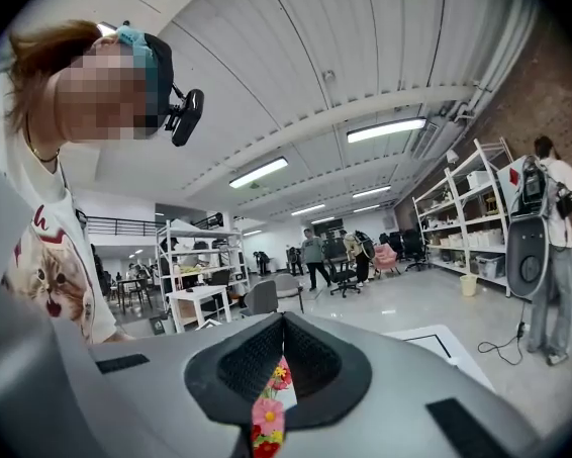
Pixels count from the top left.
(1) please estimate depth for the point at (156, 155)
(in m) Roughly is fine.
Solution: 1.9 meters
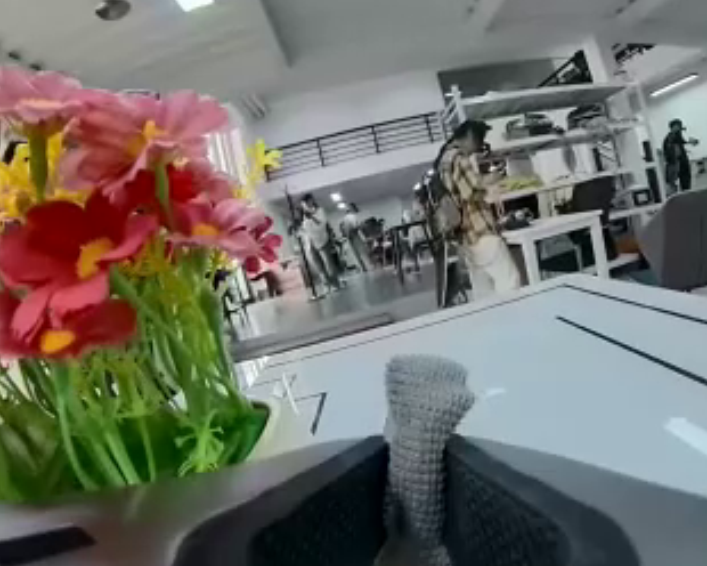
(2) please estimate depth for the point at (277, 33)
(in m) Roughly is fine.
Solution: 2.7 meters
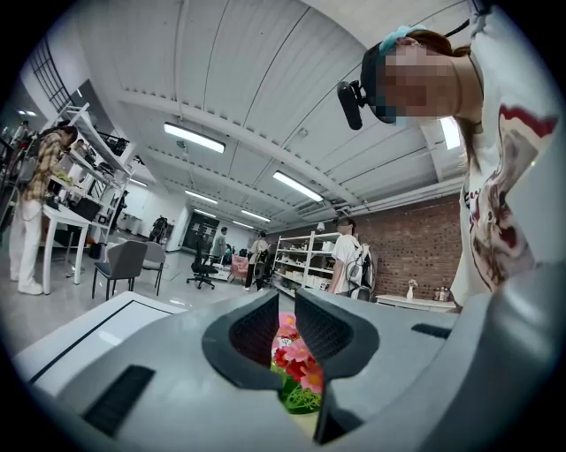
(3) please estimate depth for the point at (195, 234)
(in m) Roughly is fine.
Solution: 4.9 meters
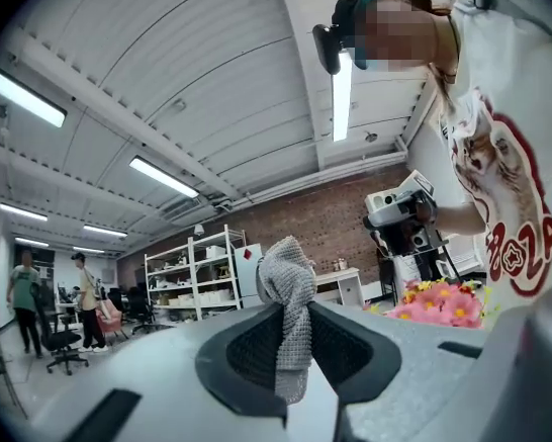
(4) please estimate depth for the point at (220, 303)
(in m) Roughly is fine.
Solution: 2.5 meters
